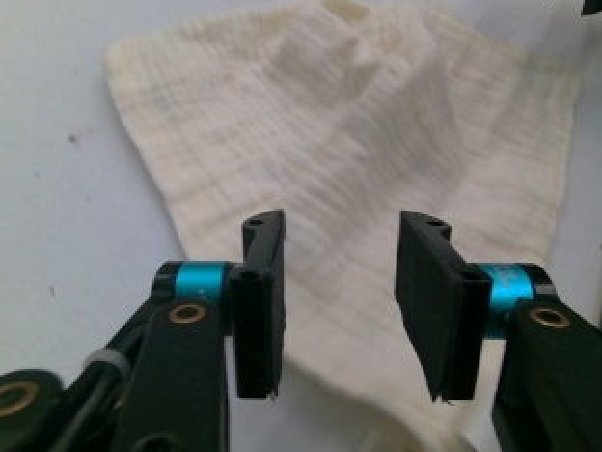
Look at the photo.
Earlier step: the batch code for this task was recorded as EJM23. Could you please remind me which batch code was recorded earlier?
The batch code recorded earlier was EJM23.
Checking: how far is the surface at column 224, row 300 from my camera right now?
8.0 centimeters.
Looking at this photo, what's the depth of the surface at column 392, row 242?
19.9 centimeters.
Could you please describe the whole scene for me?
A crinkled, cream-coloured cloth lies on a pale, light-coloured surface with a few small dark specks on it. In front of it are the two black jaws of a gripper, with bright teal parts behind them.
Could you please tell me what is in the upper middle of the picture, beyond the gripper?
It is a piece of thin, cream-coloured cloth.
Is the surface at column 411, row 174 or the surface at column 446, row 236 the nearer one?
The surface at column 446, row 236.
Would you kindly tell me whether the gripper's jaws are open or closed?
The gripper's jaws are open.
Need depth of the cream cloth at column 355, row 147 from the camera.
21.5 centimeters.
